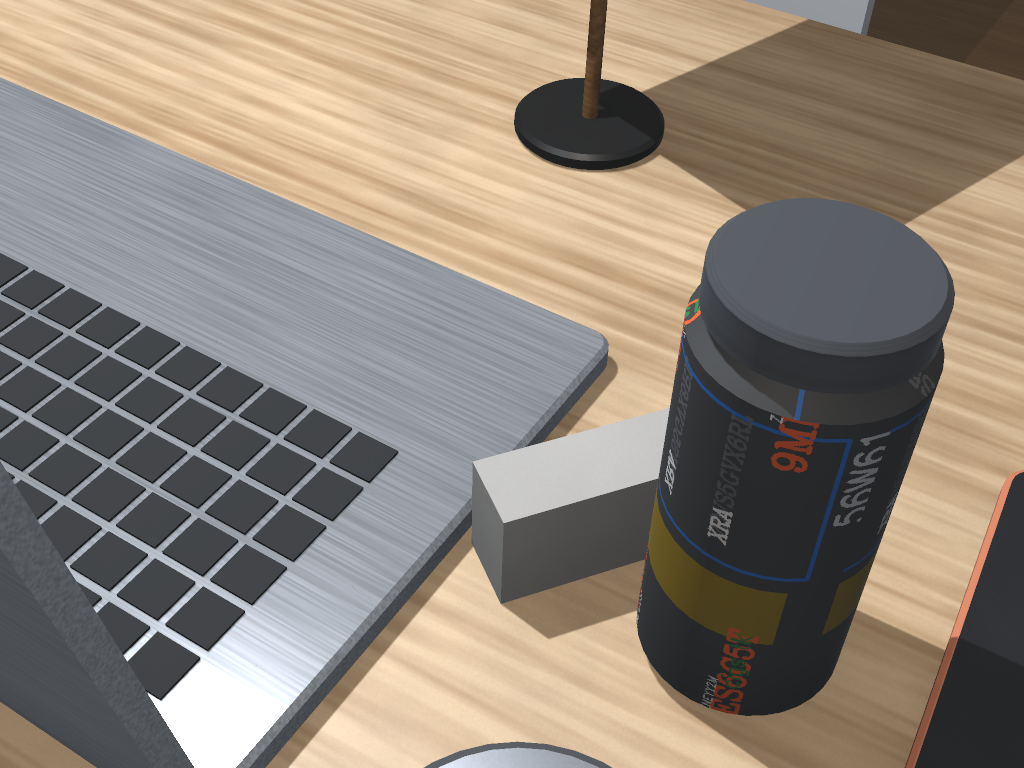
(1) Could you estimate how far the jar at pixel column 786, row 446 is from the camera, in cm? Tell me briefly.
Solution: About 28.3 cm from the camera.
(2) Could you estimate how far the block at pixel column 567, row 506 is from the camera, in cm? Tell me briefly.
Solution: About 36.9 cm from the camera.
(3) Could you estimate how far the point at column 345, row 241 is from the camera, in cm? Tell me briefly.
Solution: About 49.8 cm from the camera.
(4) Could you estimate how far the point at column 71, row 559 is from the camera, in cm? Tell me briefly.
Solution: About 38.2 cm from the camera.
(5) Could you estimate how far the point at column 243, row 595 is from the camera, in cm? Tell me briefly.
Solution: About 37.4 cm from the camera.
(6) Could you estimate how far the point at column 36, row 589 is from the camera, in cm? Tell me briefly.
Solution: About 23.1 cm from the camera.
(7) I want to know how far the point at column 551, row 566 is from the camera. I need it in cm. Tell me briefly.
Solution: About 38.7 cm from the camera.
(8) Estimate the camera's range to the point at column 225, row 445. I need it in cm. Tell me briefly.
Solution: Roughly 41.6 cm from the viewpoint.
